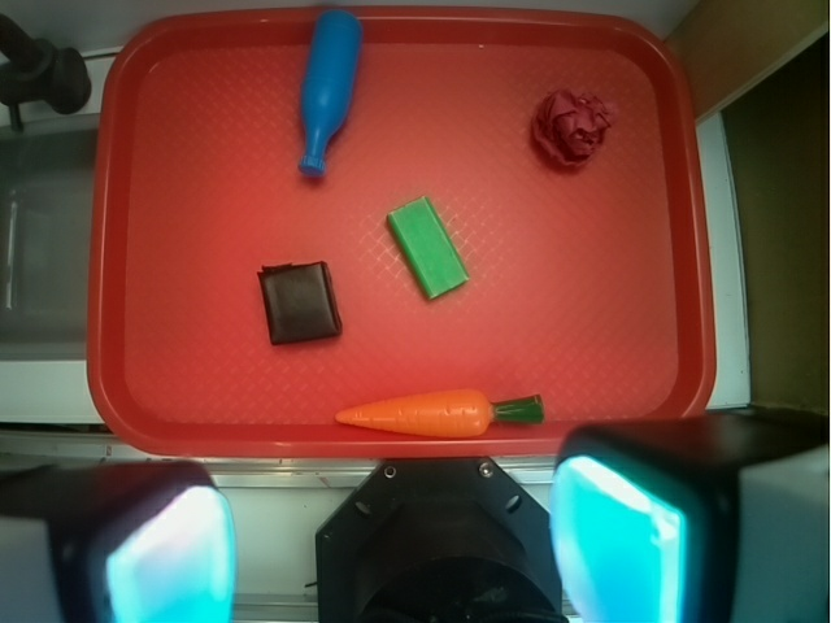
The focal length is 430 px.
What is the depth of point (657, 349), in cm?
28.1
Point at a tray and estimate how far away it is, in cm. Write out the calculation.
Position in the image: (196, 196)
Edges: (94, 232), (705, 232)
Span in pixels = 705 - 94 = 611 px
Physical span ≈ 39.9 cm
Distance = focal length × physical span / span in pixels = 430 × 39.9 / 611 = 28.1 cm
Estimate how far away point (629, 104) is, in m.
0.298
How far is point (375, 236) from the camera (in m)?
0.279
